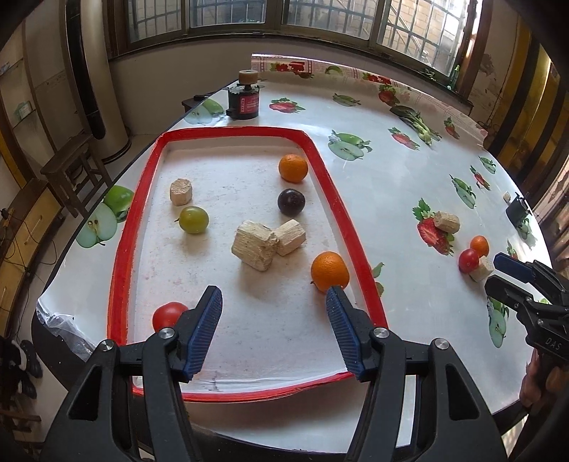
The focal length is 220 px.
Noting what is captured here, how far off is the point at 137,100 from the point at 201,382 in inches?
81.75

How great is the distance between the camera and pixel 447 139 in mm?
459

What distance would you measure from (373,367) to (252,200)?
20.0 cm

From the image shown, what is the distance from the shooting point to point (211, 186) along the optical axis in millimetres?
240

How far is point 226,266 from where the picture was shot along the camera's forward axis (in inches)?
7.34

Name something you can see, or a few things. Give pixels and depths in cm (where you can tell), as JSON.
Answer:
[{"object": "dark plum", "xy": [291, 202], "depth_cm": 21.5}, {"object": "red tomato", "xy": [167, 315], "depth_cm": 12.7}, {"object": "red-rimmed white tray", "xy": [121, 249], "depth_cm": 15.0}, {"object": "green fruit", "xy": [193, 219], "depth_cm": 18.7}, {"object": "wooden stool", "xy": [68, 155]}, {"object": "cork lid", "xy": [248, 76], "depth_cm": 30.0}]

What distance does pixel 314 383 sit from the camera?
0.112 m

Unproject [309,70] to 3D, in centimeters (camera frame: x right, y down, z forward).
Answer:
(9.4, -42.2, 45.0)

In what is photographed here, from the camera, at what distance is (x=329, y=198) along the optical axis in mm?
233

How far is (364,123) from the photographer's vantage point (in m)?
0.400

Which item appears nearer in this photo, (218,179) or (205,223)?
(205,223)

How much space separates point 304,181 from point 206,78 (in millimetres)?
1476

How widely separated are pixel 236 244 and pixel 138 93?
6.485 ft

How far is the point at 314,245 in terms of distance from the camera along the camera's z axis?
21.1 cm

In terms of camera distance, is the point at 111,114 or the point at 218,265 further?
the point at 111,114

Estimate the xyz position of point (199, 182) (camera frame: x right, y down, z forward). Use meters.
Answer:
(-0.086, -0.059, 0.242)

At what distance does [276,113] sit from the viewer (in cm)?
38.6

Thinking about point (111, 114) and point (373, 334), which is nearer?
point (373, 334)
